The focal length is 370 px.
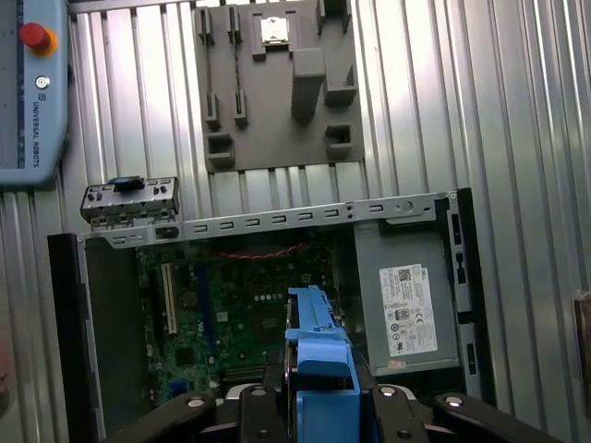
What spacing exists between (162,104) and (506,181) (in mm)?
469

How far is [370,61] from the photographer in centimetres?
48.6

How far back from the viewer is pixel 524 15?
491mm

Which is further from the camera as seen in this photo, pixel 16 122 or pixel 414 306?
pixel 16 122

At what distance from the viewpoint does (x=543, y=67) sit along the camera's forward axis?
49.0cm

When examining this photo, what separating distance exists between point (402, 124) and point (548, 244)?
254 millimetres

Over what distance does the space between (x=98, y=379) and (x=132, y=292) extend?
137 millimetres

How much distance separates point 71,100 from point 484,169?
557mm

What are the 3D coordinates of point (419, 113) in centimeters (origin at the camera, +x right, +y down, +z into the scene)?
(16.6, -15.0, 48.5)

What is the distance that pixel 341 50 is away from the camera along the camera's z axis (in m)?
0.479

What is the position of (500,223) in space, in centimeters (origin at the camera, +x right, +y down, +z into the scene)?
(27.3, -0.3, 48.4)

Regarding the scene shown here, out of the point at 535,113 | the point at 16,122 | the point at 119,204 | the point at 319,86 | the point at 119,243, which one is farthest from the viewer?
the point at 535,113

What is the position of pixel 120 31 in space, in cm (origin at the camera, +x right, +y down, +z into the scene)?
(-23.4, -26.0, 48.2)

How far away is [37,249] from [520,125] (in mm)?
663

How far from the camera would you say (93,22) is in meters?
0.481

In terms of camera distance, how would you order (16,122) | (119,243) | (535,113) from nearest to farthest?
(119,243) < (16,122) < (535,113)

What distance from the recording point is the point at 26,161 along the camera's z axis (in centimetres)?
44.0

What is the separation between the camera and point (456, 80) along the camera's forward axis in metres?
0.489

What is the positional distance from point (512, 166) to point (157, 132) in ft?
1.558

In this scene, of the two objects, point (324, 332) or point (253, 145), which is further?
point (253, 145)

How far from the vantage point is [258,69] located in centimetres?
47.4

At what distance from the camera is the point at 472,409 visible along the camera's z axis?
0.333 ft

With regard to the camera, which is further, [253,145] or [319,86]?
[253,145]
